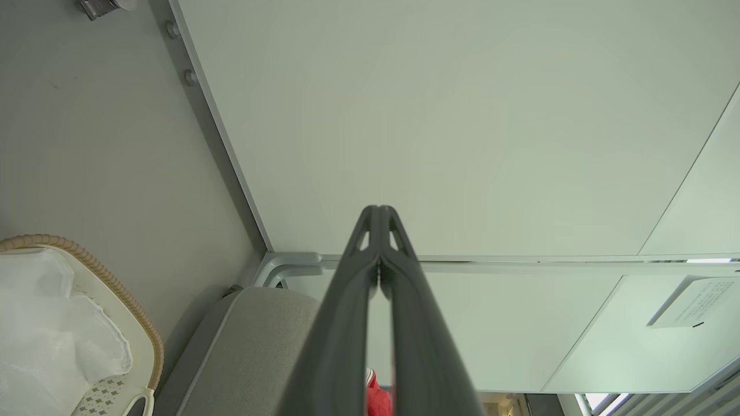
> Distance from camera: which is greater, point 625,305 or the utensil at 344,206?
Not found
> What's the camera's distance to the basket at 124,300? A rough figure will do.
35 centimeters
